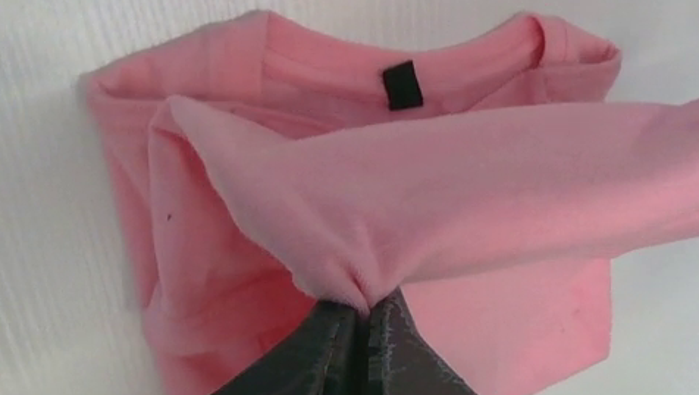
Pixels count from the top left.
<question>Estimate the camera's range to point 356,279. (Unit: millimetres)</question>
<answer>134mm.</answer>
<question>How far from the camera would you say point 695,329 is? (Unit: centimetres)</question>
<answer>47.1cm.</answer>
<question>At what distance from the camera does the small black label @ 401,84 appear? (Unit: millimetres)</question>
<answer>278mm.</answer>
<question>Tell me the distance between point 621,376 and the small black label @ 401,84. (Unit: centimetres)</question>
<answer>28.9cm.</answer>
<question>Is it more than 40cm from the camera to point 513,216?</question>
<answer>No.</answer>
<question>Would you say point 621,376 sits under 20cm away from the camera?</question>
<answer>No.</answer>
